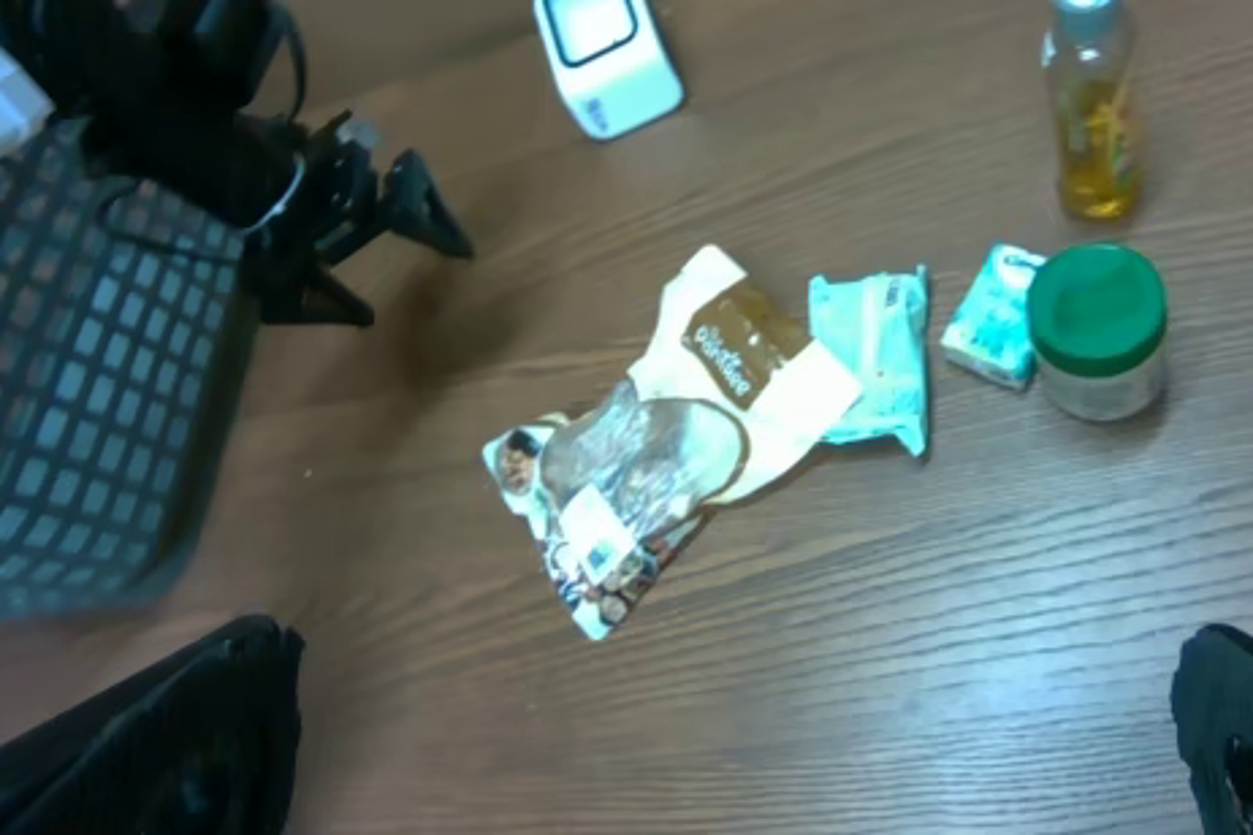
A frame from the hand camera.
Query: Would you mind estimating how wide the green-lidded jar is? [cm] Number only.
Result: 6.1
Query: The green-lidded jar: how long? [cm] Number only.
Result: 9.2
Query: Is the green-lidded jar or is the teal packet @ x=869, y=310 the farther one from the camera?
Result: teal packet
Query: I'd like the distance from the camera to the snack bag @ x=739, y=389. [cm] Number only.
Result: 53.5
